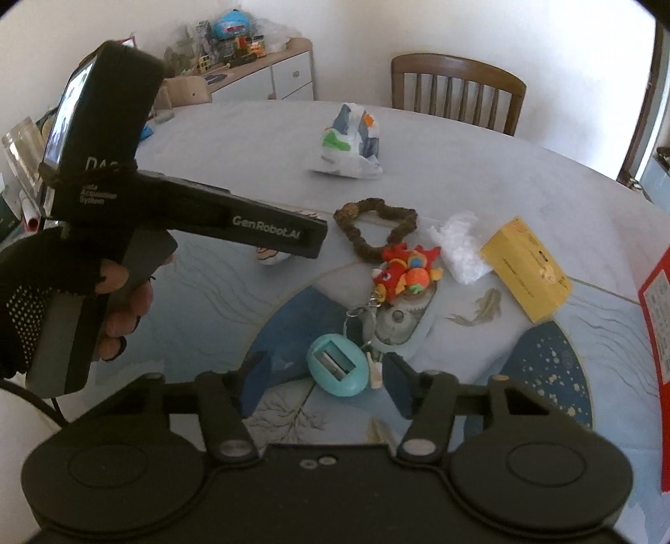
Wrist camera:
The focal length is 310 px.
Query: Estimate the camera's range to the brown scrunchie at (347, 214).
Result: Roughly 10.3 inches.
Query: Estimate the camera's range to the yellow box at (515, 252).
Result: Roughly 7.3 inches.
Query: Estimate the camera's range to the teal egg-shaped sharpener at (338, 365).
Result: Roughly 6.7 inches.
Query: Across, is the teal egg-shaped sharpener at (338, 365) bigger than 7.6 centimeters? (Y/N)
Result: N.
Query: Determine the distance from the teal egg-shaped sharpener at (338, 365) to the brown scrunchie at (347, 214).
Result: It's about 5.6 inches.
